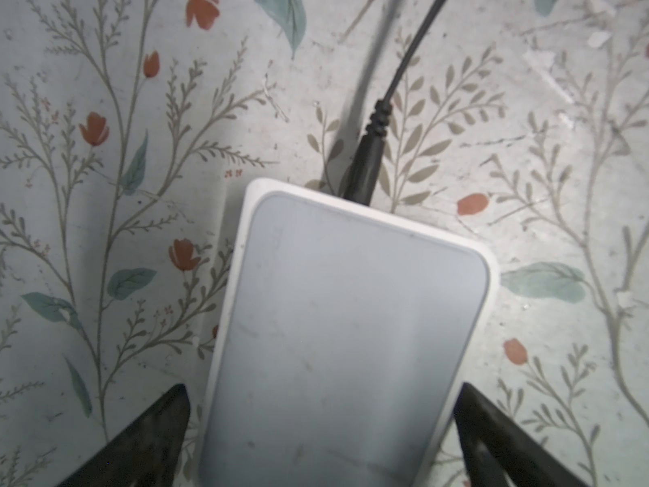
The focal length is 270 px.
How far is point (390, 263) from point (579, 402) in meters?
0.085

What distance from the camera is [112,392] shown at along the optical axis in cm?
11.6

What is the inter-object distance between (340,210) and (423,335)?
0.126 ft

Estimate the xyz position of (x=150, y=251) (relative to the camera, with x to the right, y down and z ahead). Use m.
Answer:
(-0.067, 0.003, 0.104)

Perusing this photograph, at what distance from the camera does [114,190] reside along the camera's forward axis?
4.02 inches

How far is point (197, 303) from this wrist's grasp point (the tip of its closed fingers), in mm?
56

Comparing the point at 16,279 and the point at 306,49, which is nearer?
the point at 306,49

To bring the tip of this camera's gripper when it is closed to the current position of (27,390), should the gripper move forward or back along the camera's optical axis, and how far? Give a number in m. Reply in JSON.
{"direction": "forward", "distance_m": 0.028}

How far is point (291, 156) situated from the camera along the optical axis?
0.092 metres

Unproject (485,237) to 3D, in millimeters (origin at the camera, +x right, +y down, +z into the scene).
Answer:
(52, -2, 89)

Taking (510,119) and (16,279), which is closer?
(510,119)

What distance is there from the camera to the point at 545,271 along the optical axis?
0.088m

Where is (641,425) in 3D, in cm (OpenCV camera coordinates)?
(10.5, 5.7, 9.2)

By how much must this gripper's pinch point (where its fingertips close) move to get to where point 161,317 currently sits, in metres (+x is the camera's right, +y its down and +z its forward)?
(-0.063, -0.023, 0.014)

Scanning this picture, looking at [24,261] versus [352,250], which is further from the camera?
[24,261]

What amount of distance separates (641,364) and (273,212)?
125 mm

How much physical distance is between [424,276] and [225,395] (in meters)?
0.068

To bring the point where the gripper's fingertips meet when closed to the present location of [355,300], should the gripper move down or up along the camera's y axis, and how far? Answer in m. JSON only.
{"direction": "up", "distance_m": 0.037}

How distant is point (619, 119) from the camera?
80 mm

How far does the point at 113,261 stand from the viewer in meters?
0.107

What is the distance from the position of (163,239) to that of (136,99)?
47 millimetres

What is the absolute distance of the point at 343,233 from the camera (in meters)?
0.072

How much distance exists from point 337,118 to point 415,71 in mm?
27

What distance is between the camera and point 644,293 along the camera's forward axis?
0.086m

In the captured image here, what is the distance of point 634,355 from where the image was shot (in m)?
0.089
